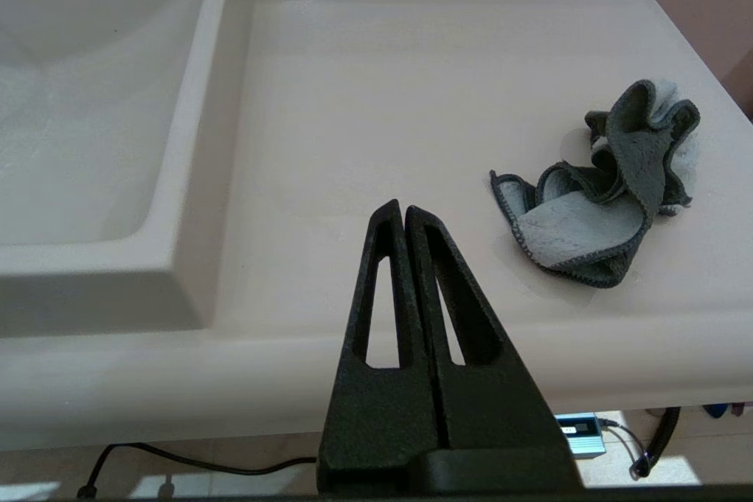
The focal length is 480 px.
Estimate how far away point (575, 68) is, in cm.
38.5
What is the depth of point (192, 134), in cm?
24.5
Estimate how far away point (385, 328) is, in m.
0.236
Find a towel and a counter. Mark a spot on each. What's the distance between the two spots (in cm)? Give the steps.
Towel: pixel (599, 192), depth ≈ 26.4 cm
Counter: pixel (379, 119), depth ≈ 34.4 cm
Gap in the image plane ≈ 13.6 cm
Depth gap = 34.4 - 26.4 = 8.0 cm
Distance = sqrt(gap in the image plane^2 + depth gap^2) = sqrt(13.6^2 + 8.0^2) = 15.8 cm
